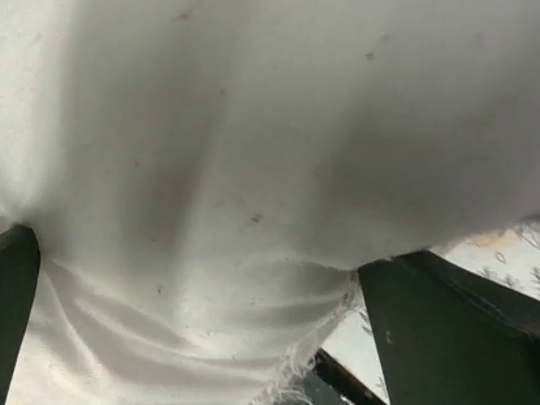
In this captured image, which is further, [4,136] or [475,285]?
[4,136]

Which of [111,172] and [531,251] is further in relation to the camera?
[531,251]

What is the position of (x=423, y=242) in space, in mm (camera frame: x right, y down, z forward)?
(37, 10, 146)

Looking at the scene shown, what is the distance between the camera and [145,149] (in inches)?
5.12

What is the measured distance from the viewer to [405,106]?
5.09 inches

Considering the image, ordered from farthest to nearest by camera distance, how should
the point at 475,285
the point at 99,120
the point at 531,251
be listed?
the point at 531,251 → the point at 99,120 → the point at 475,285

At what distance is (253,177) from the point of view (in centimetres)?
13.1

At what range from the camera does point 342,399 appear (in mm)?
321

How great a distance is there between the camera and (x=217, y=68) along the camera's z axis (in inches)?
4.82

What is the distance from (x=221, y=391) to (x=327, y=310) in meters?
0.039

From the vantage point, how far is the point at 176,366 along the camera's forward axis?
0.151m

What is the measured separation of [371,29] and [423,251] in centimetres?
5.2

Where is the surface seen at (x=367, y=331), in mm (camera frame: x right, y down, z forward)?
(48, 65, 300)

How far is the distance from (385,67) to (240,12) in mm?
34

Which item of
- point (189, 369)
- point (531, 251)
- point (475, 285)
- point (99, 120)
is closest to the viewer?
point (475, 285)

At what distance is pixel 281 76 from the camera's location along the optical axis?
12.3cm

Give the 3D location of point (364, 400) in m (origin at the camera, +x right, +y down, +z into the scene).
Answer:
(0.049, 0.105, 0.314)

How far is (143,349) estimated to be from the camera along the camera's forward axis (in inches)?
5.85

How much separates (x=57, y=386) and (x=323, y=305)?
0.079 meters

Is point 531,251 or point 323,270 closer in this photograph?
point 323,270

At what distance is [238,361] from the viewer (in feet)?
0.495

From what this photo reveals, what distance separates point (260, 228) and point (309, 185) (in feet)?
0.050

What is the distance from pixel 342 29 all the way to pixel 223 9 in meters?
0.026
